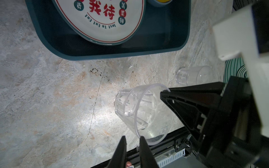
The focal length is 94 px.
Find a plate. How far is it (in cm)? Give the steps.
Pixel: (102, 21)
Opposite edges: (66, 22), (140, 22)
Size in the image = 140 − 66 = 74 px
Real size ≈ 16.2 cm
Depth = focal length × real size ÷ size in the image = 94 × 16.2 ÷ 74 = 20.6 cm
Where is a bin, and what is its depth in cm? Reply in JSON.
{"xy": [102, 56], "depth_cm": 19.4}
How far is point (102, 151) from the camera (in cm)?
31.1
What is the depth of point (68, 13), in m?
0.188
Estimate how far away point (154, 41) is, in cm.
31.0
